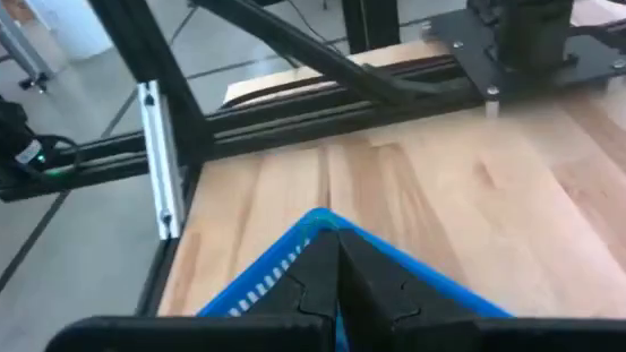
Looking at this photo, is the spot at (402, 59) farther from the camera than the spot at (225, 278)?
=> Yep
Estimate how far from the lens the spot at (557, 181) is. (in mm) No need to be exact. Tell me briefly.
=> The spot at (557, 181) sits about 287 mm away.
How far does the spot at (339, 274) sit from the spot at (557, 181) (mm)? No need to be exact. Tell me briefly.
=> That's roughly 274 mm.
What distance separates the spot at (436, 340) from the camera (mm)? No need to be exact. Tell me briefly.
=> About 45 mm from the camera.
